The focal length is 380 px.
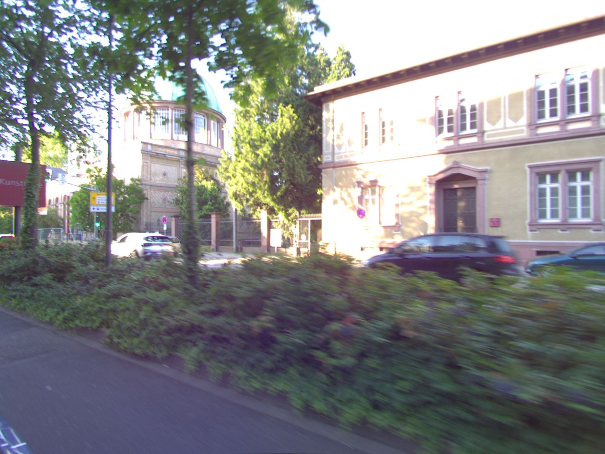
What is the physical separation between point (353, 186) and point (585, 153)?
11056 millimetres

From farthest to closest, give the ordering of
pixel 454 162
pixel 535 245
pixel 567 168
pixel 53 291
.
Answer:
pixel 454 162, pixel 567 168, pixel 535 245, pixel 53 291

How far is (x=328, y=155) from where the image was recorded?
2401 centimetres

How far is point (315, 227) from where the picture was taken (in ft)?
91.0

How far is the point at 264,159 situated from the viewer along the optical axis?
2121 centimetres

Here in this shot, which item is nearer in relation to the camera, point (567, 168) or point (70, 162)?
point (567, 168)

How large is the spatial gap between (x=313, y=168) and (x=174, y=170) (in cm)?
2058

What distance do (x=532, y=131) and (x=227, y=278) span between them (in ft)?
55.5

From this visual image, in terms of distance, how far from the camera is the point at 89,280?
708 cm

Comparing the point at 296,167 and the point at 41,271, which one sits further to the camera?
the point at 296,167

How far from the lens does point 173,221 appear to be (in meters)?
34.0

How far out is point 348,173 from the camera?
23.2 m

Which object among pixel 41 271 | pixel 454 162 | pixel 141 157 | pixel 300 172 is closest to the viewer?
pixel 41 271

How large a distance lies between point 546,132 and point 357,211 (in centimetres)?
912

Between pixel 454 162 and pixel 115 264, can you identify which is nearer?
pixel 115 264

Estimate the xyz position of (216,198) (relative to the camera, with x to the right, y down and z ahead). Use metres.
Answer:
(-8.02, -2.59, 34.53)

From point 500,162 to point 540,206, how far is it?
8.58 ft

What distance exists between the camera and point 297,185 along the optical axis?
82.8 ft

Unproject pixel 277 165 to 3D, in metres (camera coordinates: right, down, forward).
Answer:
(-1.52, -3.53, 22.33)

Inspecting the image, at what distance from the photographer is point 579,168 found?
1689cm

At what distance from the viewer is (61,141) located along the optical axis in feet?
47.5

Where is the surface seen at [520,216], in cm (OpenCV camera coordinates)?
(1015, -49, 1809)

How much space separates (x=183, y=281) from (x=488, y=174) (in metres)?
16.4
